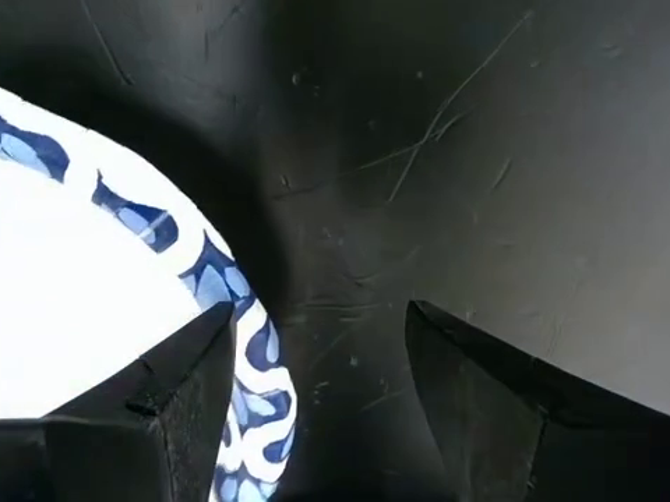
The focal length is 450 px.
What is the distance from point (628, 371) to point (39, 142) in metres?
0.213

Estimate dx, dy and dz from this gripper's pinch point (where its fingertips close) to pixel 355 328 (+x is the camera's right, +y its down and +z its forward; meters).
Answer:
(0.007, 0.009, 0.056)

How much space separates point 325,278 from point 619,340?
0.114m

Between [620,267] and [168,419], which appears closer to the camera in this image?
[168,419]

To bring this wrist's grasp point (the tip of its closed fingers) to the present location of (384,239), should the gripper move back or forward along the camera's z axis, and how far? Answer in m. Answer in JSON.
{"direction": "forward", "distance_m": 0.042}

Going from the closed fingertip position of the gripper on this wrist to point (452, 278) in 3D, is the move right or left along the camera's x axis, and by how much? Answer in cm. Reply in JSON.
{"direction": "right", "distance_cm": 4.0}

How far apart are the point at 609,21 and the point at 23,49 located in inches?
6.31

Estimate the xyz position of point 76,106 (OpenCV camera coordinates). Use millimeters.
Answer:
(-74, -41, 124)

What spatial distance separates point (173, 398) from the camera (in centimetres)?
6.0

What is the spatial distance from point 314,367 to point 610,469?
12.5 centimetres

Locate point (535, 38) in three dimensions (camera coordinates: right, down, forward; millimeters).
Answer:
(55, -59, 131)

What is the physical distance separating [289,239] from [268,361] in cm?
4.2

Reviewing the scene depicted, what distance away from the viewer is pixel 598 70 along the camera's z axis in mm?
137

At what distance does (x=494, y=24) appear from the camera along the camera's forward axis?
0.128 m

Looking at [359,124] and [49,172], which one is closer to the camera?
[49,172]

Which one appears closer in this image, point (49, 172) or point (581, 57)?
point (49, 172)

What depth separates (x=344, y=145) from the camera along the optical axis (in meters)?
0.138

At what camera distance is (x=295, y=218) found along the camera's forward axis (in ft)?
0.477

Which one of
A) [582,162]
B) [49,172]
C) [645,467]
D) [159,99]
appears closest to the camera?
[645,467]

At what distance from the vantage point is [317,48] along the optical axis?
0.125m

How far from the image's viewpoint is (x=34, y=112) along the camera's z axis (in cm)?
9.4

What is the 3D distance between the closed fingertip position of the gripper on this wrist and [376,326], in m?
0.059

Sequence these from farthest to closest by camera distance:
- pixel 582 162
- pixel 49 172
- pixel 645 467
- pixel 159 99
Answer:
pixel 582 162, pixel 159 99, pixel 49 172, pixel 645 467

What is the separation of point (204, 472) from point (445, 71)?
11.8 centimetres

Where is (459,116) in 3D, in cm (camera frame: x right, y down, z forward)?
(3.6, -4.0, 13.8)

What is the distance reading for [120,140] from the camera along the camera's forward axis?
0.129m

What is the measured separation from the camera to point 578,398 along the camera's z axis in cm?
6.8
